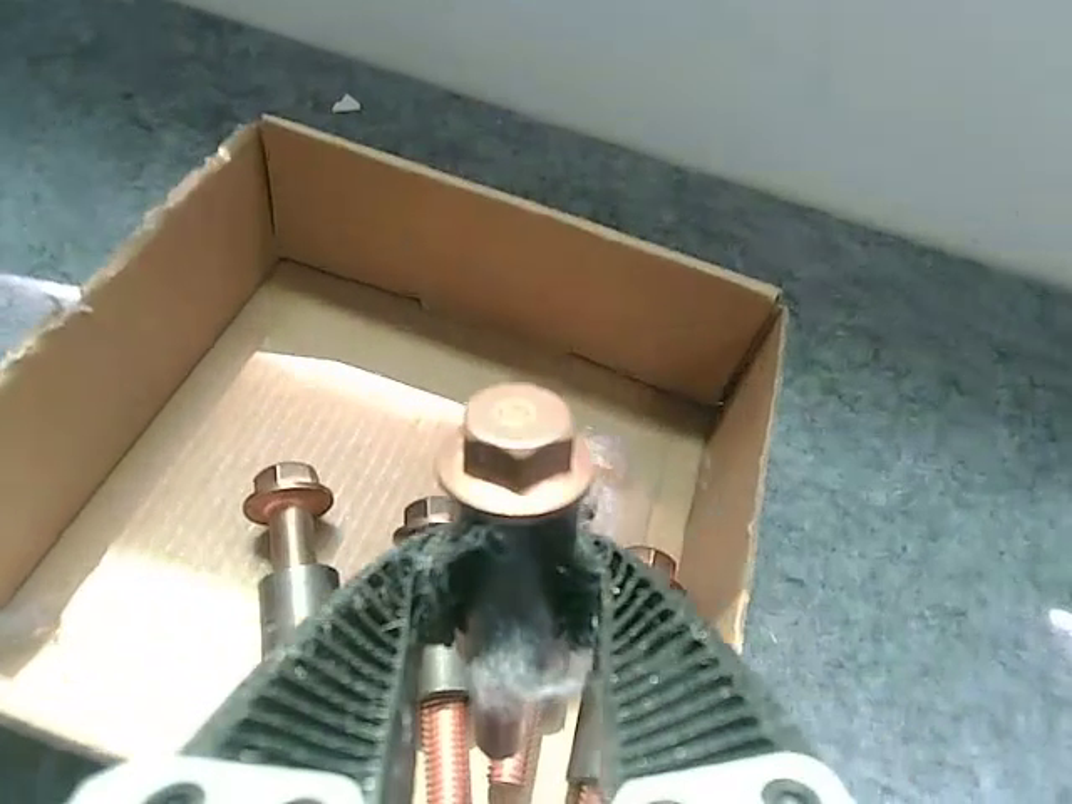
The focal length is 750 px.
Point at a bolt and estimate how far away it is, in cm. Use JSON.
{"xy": [288, 501], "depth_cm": 18.2}
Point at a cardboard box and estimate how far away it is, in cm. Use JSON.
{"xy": [314, 302], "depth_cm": 23.7}
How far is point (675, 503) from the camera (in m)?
0.22
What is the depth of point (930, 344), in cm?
27.7
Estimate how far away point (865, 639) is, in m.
0.20
